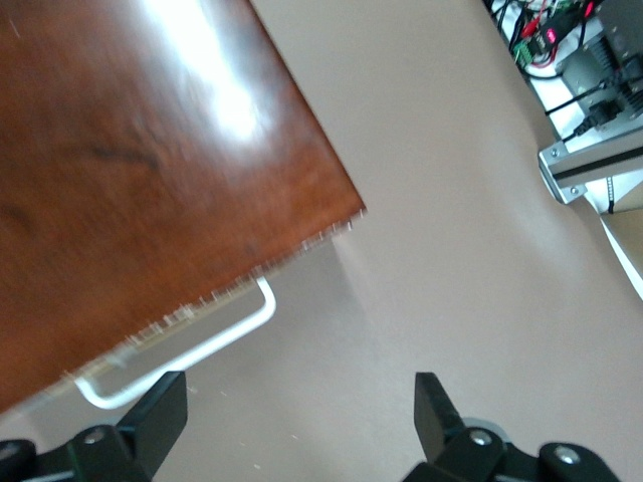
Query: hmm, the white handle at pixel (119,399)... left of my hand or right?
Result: Hmm, left.
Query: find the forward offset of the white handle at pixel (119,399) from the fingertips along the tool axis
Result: 5.1 in more.
